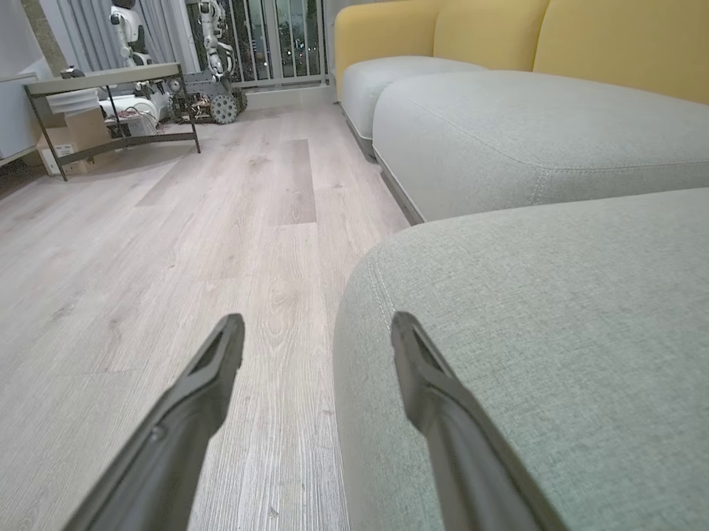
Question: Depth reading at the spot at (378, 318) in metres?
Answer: 0.3 m.

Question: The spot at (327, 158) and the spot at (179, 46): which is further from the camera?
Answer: The spot at (179, 46).

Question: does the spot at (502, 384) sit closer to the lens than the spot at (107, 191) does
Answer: Yes.

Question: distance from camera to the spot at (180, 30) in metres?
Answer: 2.9 m.

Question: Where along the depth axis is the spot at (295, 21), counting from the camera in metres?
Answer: 3.2 m.

